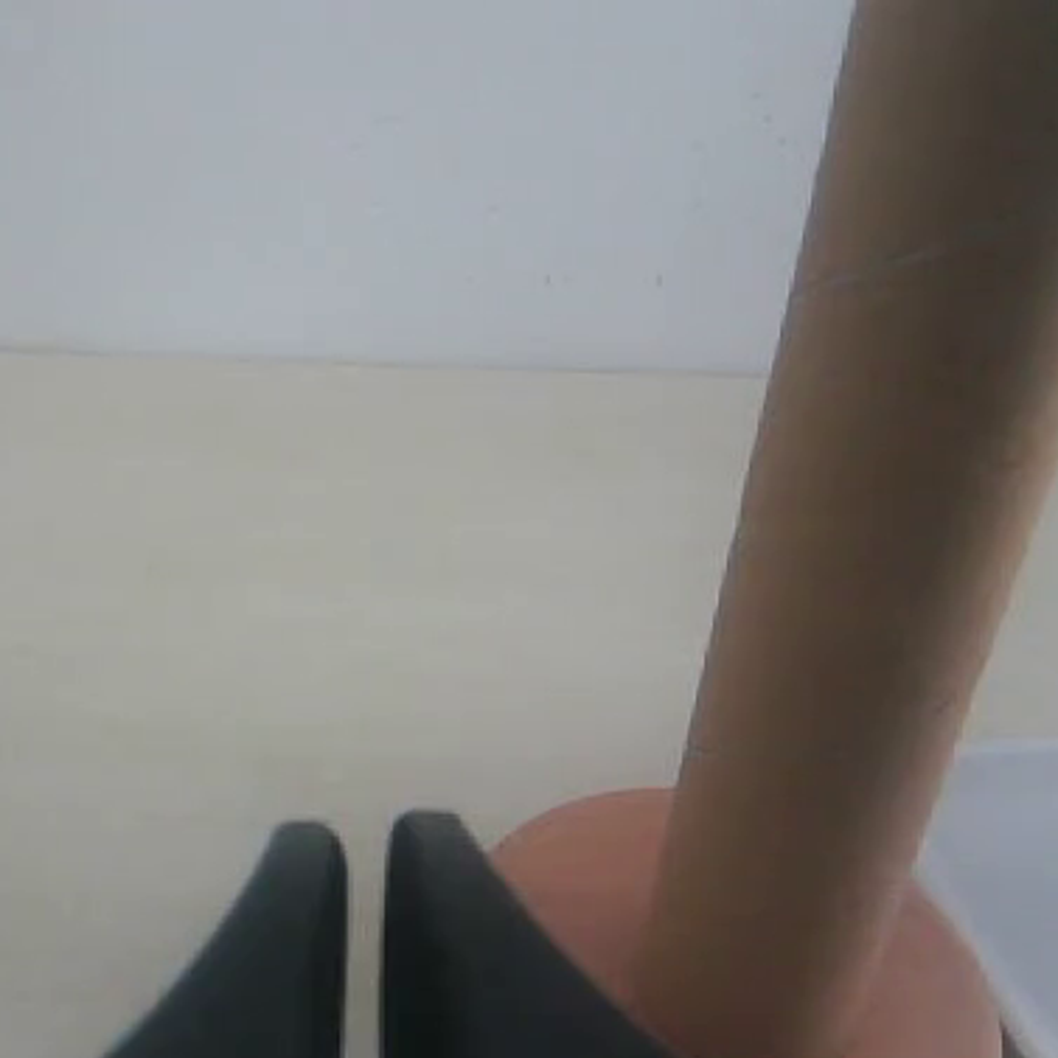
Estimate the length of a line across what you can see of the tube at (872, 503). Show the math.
Real size: about 4.7 cm
Edges: (750, 463), (1022, 553)
Size in pixels = sqrt((1022 - 750)^2 + (553 - 463)^2) = 287 px
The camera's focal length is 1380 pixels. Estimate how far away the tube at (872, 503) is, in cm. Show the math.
Distance from the camera = focal length * real size / size in pixels = 1380 * 4.7 / 287 = 22.6 cm
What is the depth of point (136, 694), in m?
0.461
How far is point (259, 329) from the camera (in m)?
0.699
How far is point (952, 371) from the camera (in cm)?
21.7
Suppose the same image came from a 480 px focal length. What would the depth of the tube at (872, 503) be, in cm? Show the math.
Distance from the camera = focal length * real size / size in pixels = 480 * 4.7 / 287 = 7.9 cm
